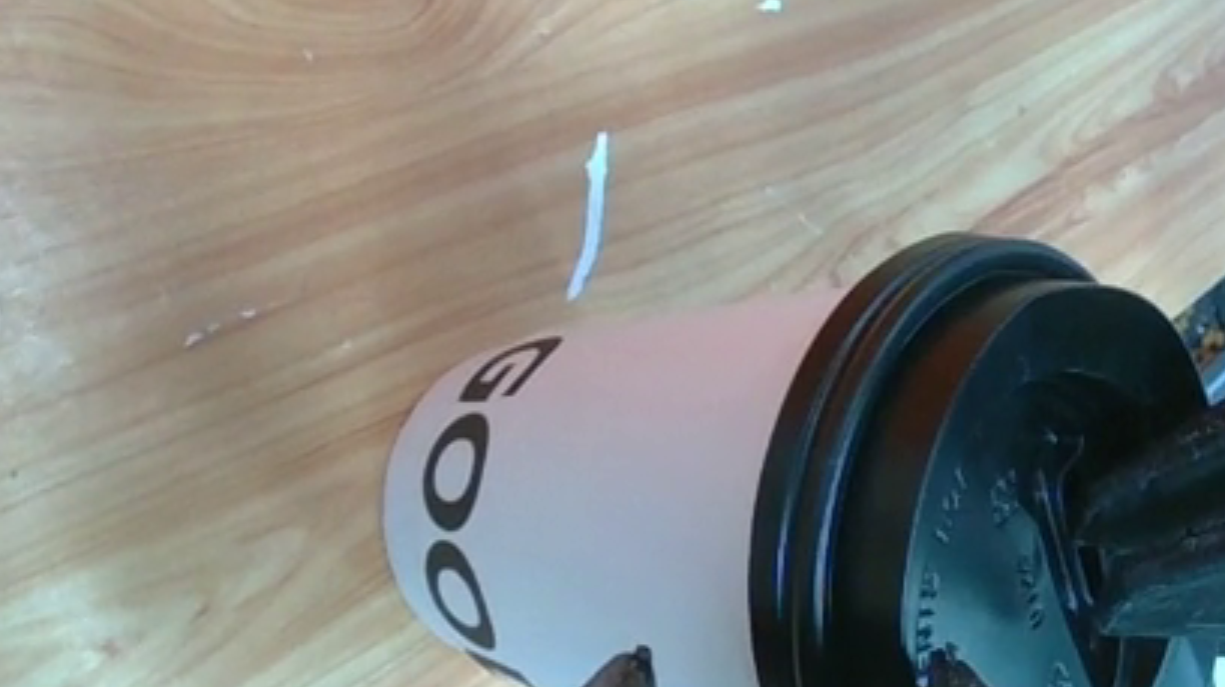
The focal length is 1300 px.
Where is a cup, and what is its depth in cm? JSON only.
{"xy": [749, 487], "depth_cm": 15.2}
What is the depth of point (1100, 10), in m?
0.391
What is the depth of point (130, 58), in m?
0.188
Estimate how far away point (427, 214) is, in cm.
22.8
